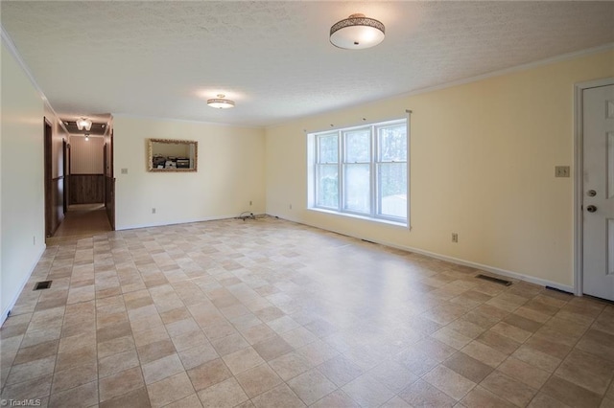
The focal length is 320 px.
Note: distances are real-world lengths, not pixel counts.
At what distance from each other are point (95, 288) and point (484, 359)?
3.70 m

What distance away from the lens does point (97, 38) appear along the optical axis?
281cm

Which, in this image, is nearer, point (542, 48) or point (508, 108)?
point (542, 48)

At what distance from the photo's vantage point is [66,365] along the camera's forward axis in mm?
2080

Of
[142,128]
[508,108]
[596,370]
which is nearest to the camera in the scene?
[596,370]

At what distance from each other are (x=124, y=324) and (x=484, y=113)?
4444 mm

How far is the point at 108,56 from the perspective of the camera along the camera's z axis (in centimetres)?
325

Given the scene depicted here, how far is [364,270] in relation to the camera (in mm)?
4004

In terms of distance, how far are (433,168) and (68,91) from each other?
5462 mm

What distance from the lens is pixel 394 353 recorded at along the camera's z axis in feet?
7.30

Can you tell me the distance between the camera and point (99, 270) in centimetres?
399

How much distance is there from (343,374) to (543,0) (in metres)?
2.87

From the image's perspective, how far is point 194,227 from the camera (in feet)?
22.5

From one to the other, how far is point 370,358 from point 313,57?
2843 mm

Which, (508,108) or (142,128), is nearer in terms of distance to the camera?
(508,108)

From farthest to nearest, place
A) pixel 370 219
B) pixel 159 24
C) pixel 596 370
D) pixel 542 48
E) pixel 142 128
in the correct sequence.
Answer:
1. pixel 142 128
2. pixel 370 219
3. pixel 542 48
4. pixel 159 24
5. pixel 596 370

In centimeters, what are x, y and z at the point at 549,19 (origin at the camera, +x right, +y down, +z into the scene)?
(189, -144, 246)

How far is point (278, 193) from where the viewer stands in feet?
26.7

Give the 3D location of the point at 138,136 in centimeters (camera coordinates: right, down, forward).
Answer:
(-356, -143, 666)

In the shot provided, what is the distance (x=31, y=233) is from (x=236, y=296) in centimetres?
283

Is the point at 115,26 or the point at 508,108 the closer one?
the point at 115,26

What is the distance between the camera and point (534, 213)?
3.50 m

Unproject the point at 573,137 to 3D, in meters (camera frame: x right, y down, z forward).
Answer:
(2.70, -0.68, 3.20)
